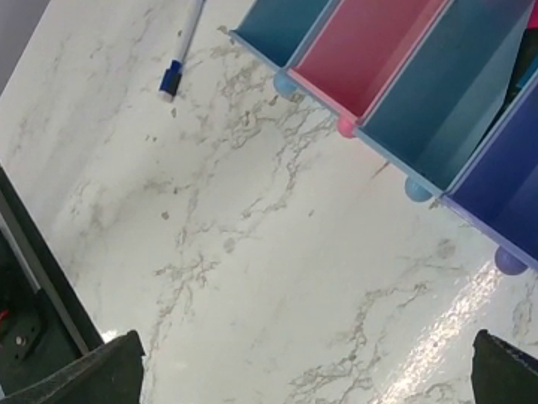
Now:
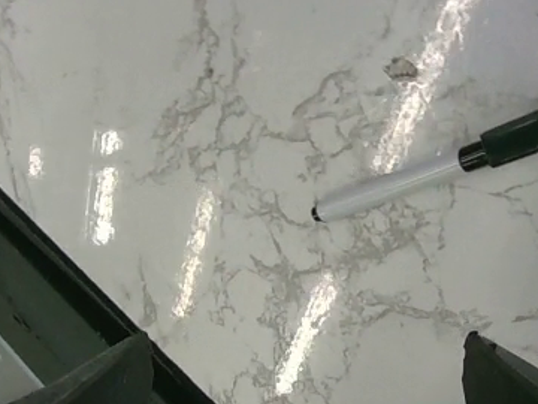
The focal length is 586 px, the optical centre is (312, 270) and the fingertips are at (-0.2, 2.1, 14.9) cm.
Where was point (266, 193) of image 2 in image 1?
out of view
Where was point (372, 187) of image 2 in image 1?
out of view
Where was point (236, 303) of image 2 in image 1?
out of view
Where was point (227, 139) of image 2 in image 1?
[350, 401]
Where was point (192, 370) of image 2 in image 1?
out of view
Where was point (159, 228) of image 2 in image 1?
out of view
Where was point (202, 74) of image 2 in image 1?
[346, 356]
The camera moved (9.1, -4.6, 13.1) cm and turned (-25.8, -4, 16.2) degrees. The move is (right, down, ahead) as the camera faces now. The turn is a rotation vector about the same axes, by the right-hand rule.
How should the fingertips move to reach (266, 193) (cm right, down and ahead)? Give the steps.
Same point in image 1: out of view, so can't triangulate
Depth by eye: about 26.4 cm
Right of the camera = (x - centre x) * depth / focal length = (266 - 312) * 26.4 / 586 = -2.1 cm
Down from the camera = (y - centre y) * depth / focal length = (193 - 270) * 26.4 / 586 = -3.5 cm
From the fingertips = (right, down, depth) - fingertips = (-2.1, -3.5, 26.4) - (-0.2, 2.1, 14.9) = (-1.9, -5.6, 11.5) cm
Would the fingertips close on that exact spot? no
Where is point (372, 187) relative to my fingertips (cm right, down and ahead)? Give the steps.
Same point in image 1: out of view, so can't triangulate
Depth by eye: about 22.5 cm
Right of the camera = (x - centre x) * depth / focal length = (372 - 312) * 22.5 / 586 = 2.3 cm
Down from the camera = (y - centre y) * depth / focal length = (187 - 270) * 22.5 / 586 = -3.2 cm
From the fingertips = (right, down, depth) - fingertips = (2.3, -3.2, 22.5) - (-0.2, 2.1, 14.9) = (2.5, -5.3, 7.6) cm
Would the fingertips close on that exact spot? no
